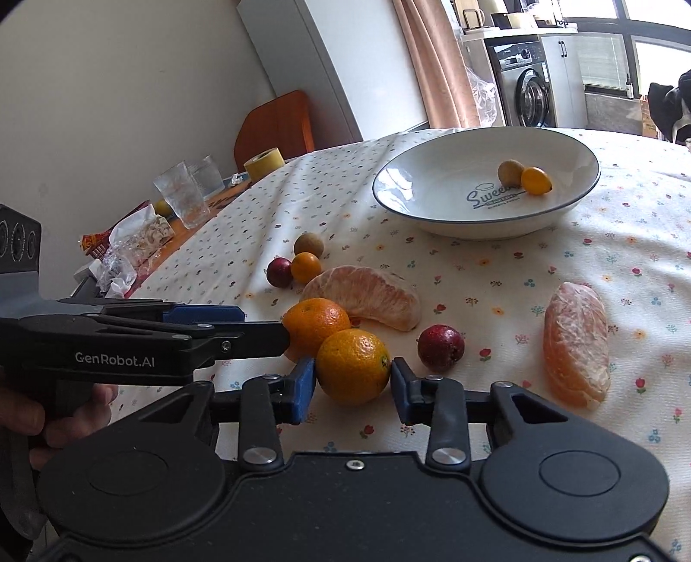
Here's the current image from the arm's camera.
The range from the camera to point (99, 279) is 0.490 m.
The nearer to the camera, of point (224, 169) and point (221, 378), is point (221, 378).
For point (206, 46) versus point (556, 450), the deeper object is point (206, 46).
